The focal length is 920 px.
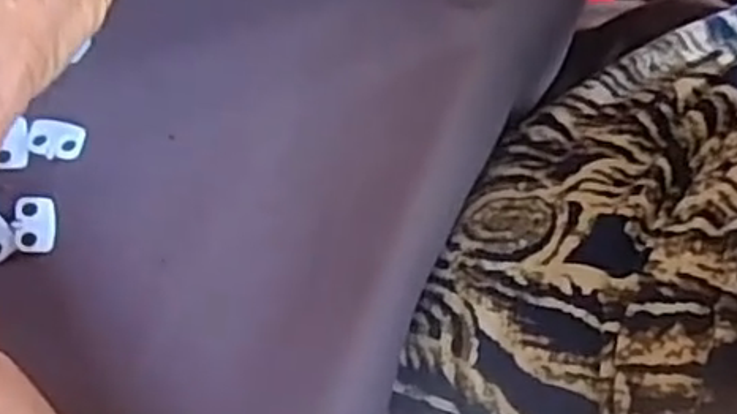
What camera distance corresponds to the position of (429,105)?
0.319 metres

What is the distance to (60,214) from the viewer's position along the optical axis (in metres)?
0.301

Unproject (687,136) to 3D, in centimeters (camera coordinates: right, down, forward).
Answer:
(9.7, -2.1, 29.2)

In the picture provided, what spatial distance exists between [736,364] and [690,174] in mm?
83

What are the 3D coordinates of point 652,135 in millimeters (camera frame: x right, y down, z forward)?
(91, -22, 306)

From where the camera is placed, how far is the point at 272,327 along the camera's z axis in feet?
0.998

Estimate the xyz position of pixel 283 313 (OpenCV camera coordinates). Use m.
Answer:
(-0.029, 0.036, 0.306)

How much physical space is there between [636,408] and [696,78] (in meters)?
0.129

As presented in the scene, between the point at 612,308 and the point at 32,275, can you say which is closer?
the point at 612,308

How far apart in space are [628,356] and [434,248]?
8.8 cm

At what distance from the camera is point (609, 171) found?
299 mm

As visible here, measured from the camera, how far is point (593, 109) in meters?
0.337

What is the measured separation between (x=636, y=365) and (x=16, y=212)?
0.197 meters

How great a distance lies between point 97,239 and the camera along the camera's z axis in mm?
300

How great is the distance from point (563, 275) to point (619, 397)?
47 mm

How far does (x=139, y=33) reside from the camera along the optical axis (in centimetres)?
31.1

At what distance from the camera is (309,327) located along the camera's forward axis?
1.005 ft

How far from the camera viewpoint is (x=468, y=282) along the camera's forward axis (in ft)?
0.989

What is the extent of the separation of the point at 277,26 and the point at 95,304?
0.111m
